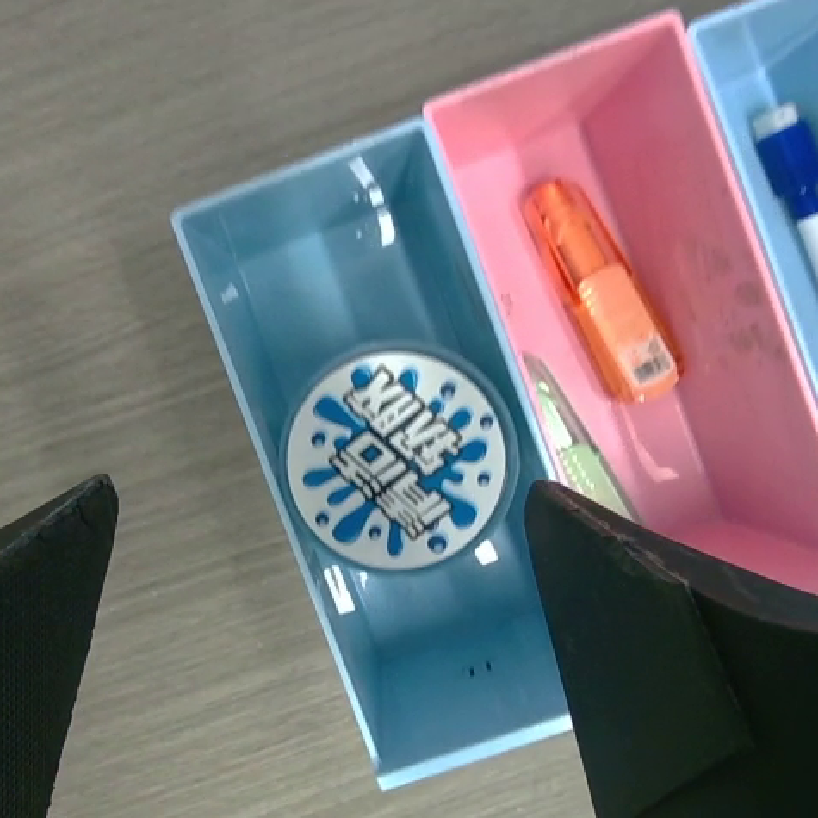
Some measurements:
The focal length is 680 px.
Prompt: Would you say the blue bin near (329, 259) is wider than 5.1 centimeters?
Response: yes

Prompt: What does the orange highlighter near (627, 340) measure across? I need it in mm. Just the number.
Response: 24

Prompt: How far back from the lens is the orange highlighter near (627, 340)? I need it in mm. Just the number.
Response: 236

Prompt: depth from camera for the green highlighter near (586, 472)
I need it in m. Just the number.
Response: 0.239

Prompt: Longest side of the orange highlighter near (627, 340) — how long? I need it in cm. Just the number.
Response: 8.4

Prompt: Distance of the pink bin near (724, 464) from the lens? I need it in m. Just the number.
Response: 0.238

